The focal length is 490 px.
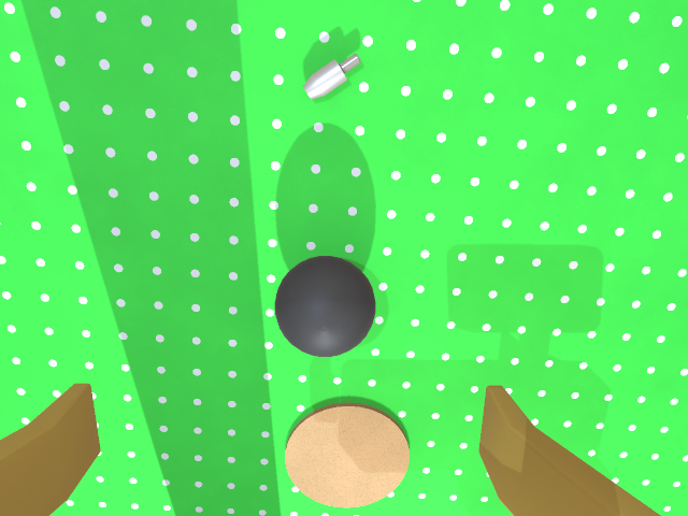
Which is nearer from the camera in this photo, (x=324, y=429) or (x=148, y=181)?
(x=148, y=181)

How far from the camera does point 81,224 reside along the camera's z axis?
29.0cm

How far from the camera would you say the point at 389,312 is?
1.023ft

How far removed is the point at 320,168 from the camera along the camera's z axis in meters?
0.282

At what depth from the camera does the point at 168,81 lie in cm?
26.5

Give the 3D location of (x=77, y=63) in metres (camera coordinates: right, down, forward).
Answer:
(-0.141, -0.103, 0.262)

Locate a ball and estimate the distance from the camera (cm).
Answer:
[325, 306], 25.0 cm

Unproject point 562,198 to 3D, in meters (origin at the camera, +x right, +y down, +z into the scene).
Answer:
(0.129, -0.035, 0.290)

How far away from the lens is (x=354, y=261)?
30.1 cm

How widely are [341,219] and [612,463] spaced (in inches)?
10.43

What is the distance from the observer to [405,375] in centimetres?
32.7

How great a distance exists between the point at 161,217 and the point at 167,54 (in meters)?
0.090

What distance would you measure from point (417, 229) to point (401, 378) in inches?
4.06

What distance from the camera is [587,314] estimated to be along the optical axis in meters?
0.315

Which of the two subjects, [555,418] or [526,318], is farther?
[555,418]

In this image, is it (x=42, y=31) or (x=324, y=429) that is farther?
(x=324, y=429)

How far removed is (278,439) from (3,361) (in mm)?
186

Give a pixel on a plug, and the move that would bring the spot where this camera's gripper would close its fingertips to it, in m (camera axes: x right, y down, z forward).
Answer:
(329, 76), offset (0.006, -0.135, 0.127)

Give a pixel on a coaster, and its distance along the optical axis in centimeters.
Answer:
[347,455], 34.2 centimeters

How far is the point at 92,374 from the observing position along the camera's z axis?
323 millimetres
